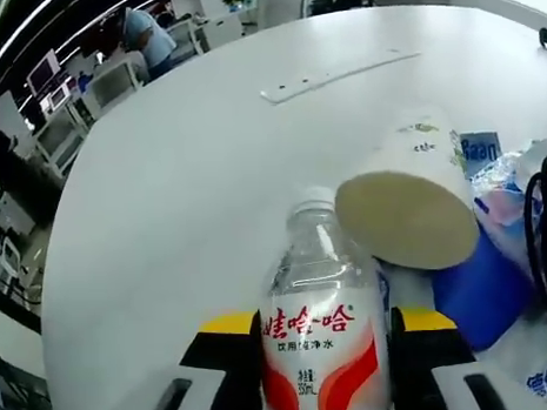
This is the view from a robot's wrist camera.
**How much larger is the depth of the surface at (x=399, y=95) than that of the surface at (x=240, y=217)? Tell me briefly.**
Around 2.1 in deeper.

**Looking at this photo, what's the depth of the surface at (x=274, y=163)? Tell me briefly.**
Close to 8.9 in.

**How far from the camera would you say the surface at (x=500, y=297) is? Tell me briefly.**
3.5 in or so.

